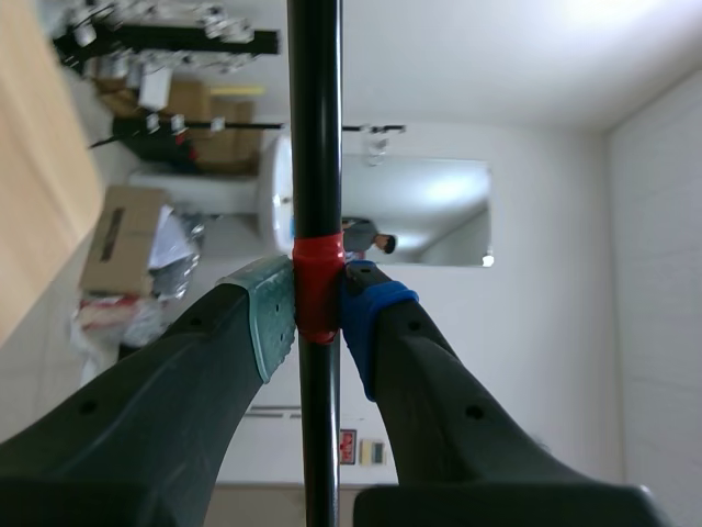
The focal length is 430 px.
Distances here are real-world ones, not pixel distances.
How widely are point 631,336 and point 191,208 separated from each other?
235.2 cm

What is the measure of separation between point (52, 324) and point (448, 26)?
1.841 meters

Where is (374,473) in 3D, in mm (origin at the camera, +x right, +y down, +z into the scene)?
(85, 1073, 2153)

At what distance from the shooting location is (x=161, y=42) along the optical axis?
1517 mm

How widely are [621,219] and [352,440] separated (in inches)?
72.90

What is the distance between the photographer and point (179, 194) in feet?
6.705

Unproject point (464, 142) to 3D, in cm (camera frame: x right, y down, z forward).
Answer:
(60.7, -67.5, 243.4)

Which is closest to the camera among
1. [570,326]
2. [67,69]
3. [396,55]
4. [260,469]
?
[67,69]

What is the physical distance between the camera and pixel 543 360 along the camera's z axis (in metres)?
2.322

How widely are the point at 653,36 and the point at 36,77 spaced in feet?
6.702

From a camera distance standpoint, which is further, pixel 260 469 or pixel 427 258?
pixel 427 258

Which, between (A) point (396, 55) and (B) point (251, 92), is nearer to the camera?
(A) point (396, 55)

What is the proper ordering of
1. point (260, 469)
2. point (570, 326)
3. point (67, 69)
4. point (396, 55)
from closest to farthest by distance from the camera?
point (67, 69)
point (396, 55)
point (260, 469)
point (570, 326)

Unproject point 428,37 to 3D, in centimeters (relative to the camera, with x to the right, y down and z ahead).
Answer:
(28.6, -90.1, 172.1)

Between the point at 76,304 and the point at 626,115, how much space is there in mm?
2752

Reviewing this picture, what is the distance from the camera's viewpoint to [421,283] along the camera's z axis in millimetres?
2368

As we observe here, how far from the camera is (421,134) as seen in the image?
243.5cm

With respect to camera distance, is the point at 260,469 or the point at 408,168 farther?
the point at 408,168

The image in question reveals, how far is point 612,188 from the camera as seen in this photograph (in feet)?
7.803

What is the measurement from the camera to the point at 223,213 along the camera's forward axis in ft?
7.371

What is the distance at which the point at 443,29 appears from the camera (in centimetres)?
166.6

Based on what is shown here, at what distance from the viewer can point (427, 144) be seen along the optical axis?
2.432 metres

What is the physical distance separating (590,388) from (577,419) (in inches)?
7.33
